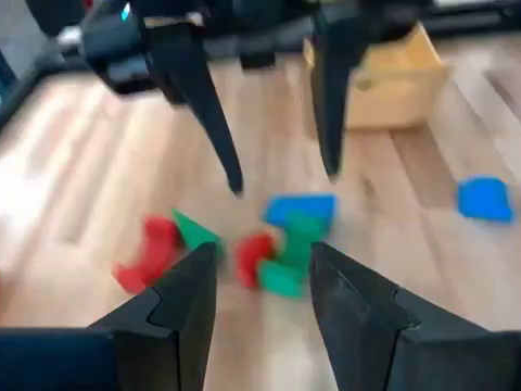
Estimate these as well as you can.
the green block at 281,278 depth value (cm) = 25.4
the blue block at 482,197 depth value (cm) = 28.7
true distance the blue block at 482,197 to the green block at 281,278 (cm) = 18.3
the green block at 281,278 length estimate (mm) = 35
